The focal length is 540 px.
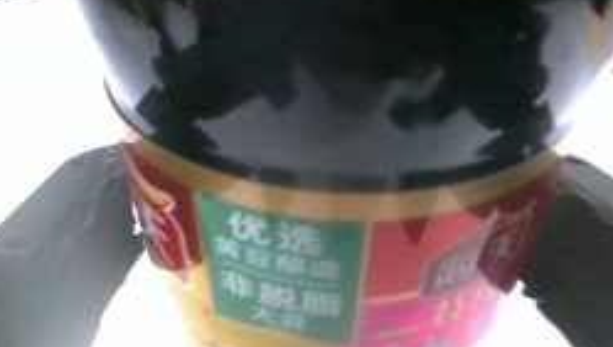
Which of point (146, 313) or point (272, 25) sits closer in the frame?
point (272, 25)

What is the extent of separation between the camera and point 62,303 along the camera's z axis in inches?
2.67

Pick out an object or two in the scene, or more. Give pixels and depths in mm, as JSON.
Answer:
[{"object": "label", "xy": [328, 291], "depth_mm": 58}]

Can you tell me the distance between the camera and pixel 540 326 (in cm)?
19.2

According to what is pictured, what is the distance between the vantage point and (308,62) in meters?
0.042

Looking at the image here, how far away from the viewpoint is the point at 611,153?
0.264 meters

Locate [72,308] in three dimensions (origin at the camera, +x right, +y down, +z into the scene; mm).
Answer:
(-31, 18, 70)

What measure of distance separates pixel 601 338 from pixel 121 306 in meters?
0.160

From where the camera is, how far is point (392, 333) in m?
0.063

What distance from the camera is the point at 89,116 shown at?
0.282 meters

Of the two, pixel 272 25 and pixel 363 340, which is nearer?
pixel 272 25

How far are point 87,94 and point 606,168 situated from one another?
10.69 inches

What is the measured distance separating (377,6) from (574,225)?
57mm

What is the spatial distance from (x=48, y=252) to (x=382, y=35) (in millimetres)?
49

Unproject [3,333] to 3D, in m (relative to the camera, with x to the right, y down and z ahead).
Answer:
(-0.037, 0.019, 0.063)

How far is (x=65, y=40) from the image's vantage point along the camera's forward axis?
0.350 metres

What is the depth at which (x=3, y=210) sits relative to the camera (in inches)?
8.96

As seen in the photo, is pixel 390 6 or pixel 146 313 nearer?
pixel 390 6
